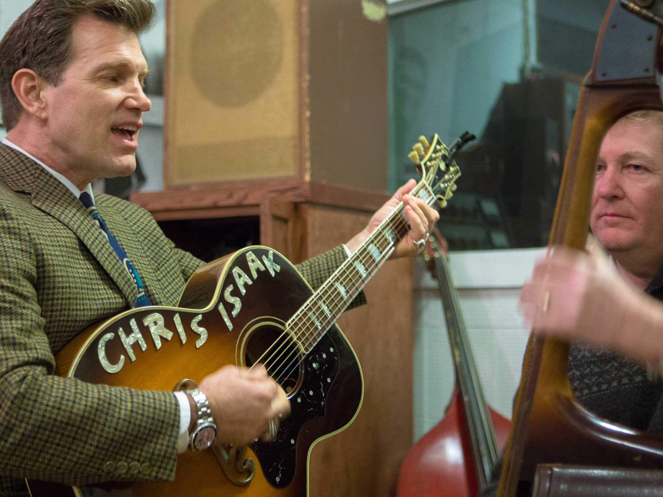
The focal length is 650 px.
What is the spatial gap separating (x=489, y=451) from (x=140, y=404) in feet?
3.11

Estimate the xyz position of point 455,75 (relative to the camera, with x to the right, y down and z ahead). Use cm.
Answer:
(45, -63, 240)

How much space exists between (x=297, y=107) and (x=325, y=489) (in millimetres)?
1016

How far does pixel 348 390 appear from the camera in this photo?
52.5 inches

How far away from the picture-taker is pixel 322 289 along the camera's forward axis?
4.40ft

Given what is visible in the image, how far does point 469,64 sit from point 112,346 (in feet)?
5.88

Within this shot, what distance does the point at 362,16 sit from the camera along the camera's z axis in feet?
6.61

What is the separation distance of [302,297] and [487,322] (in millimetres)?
1029

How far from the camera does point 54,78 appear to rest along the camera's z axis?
4.01 feet

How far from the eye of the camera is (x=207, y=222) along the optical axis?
2002 mm

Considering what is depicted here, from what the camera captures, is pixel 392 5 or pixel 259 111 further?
pixel 392 5

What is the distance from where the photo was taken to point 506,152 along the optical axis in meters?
2.26

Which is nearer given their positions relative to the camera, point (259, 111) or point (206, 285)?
point (206, 285)

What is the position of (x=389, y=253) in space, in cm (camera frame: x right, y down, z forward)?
(14, 1, 154)

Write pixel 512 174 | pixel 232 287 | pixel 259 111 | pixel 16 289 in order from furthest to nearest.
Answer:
pixel 512 174, pixel 259 111, pixel 232 287, pixel 16 289

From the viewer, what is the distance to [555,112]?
2.16m

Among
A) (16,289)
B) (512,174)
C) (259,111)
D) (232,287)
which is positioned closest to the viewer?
(16,289)

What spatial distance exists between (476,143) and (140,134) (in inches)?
51.1

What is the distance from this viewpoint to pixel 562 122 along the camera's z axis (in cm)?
215

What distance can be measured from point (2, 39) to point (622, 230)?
47.6 inches

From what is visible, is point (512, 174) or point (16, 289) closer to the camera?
point (16, 289)

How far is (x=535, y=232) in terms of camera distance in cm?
218

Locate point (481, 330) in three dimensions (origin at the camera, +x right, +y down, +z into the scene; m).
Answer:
(0.50, 0.27, 2.17)
